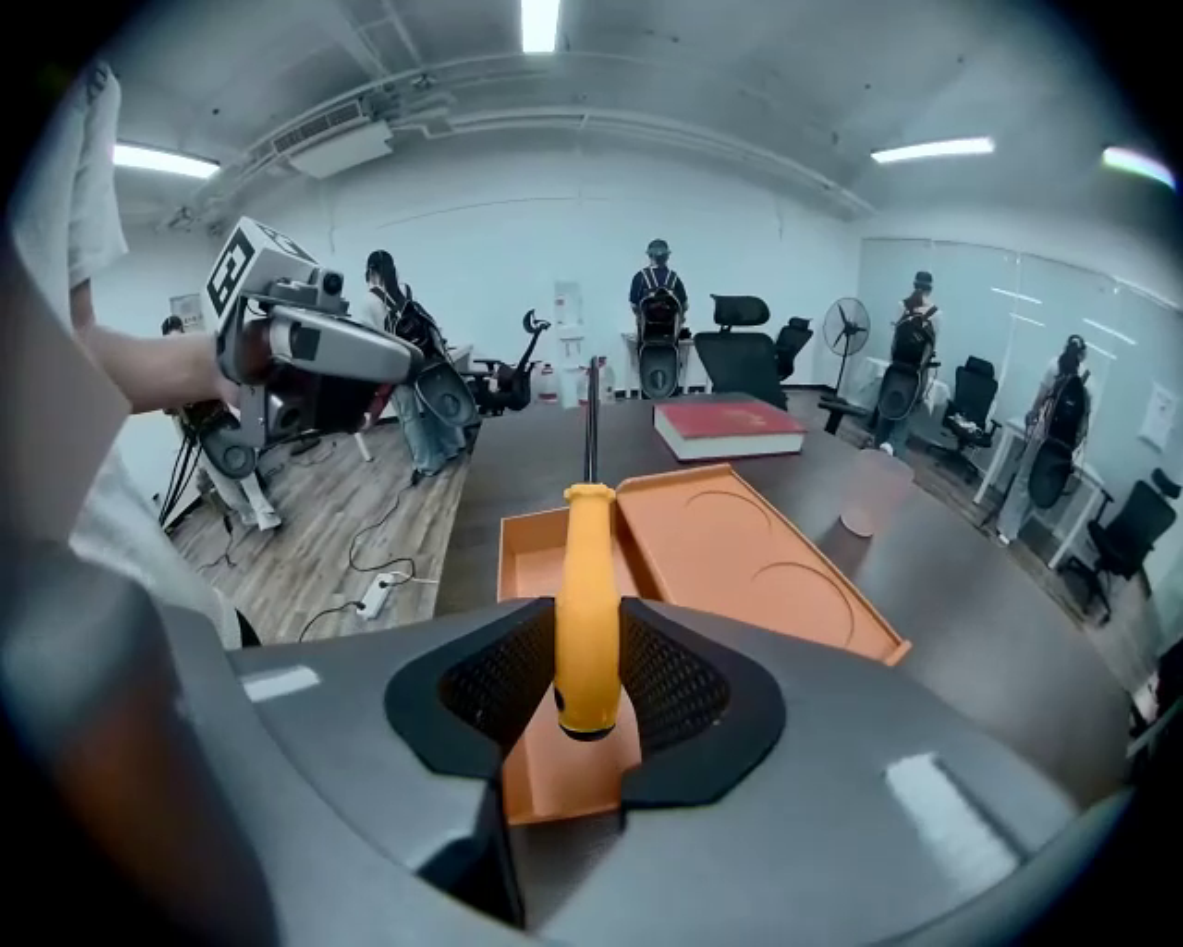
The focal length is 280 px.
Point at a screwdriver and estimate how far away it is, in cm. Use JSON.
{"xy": [585, 592], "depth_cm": 10.3}
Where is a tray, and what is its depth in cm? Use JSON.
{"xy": [548, 555], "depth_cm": 28.9}
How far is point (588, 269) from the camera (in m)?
2.430
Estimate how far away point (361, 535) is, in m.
1.332
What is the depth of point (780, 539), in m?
0.212
